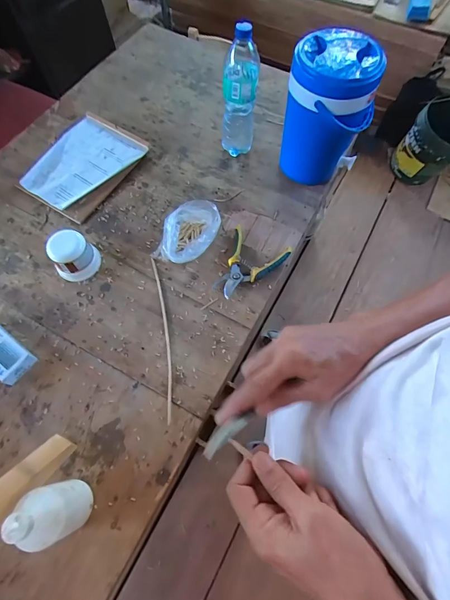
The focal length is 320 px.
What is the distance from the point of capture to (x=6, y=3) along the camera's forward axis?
1273 mm

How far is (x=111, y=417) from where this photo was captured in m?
0.58

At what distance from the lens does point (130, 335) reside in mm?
646

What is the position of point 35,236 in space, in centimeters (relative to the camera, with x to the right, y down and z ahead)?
(-44.4, -15.0, 74.3)

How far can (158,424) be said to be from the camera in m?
0.58

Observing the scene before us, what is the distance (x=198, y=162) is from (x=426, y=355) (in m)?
0.73

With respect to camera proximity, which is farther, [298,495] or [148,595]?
[148,595]

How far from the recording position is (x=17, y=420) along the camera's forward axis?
58.2 centimetres

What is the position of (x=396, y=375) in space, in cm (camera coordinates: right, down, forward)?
(14.8, 6.6, 27.5)

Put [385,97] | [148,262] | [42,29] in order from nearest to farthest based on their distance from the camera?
[148,262]
[42,29]
[385,97]

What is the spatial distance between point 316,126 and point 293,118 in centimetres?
5.2

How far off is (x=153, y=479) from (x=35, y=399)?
0.887ft

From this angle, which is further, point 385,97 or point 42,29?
point 385,97

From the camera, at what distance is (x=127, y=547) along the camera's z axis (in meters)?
0.51

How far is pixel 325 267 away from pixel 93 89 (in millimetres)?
1165

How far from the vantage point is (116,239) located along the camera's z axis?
2.424 ft

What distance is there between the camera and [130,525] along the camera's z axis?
51.8 cm

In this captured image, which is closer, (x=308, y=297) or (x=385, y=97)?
(x=308, y=297)

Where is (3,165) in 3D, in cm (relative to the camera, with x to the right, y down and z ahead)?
(-57.2, -34.7, 82.0)

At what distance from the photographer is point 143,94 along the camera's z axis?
3.036 feet

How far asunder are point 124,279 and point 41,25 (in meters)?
1.41

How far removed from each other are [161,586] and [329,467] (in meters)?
1.18

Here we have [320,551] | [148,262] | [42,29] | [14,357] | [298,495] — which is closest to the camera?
[320,551]
